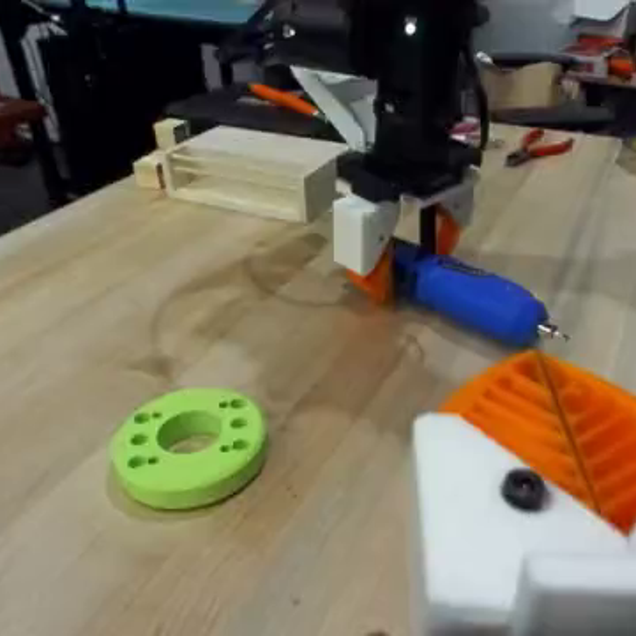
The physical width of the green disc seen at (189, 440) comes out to 3.4 in.
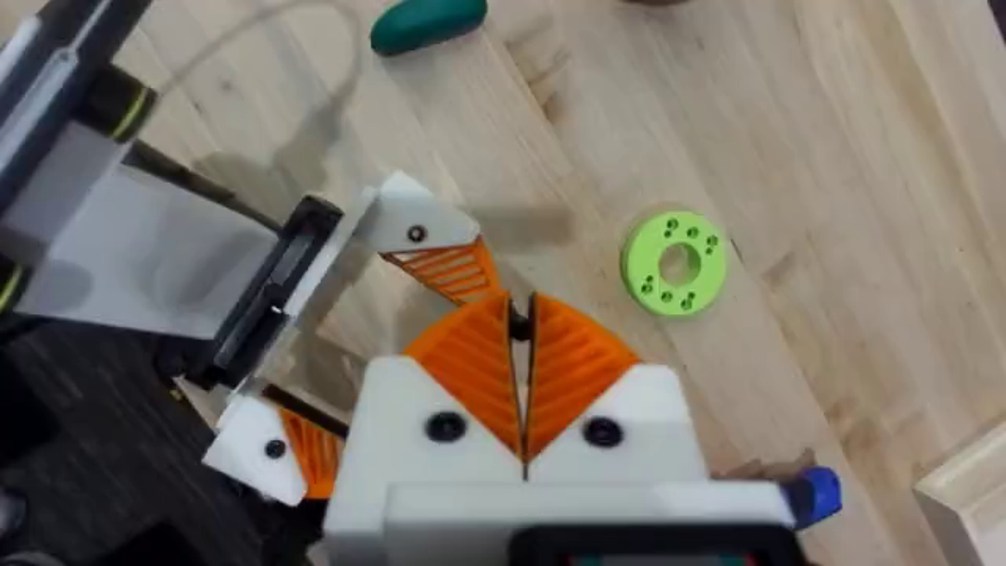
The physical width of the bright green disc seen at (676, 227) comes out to 3.5 in.
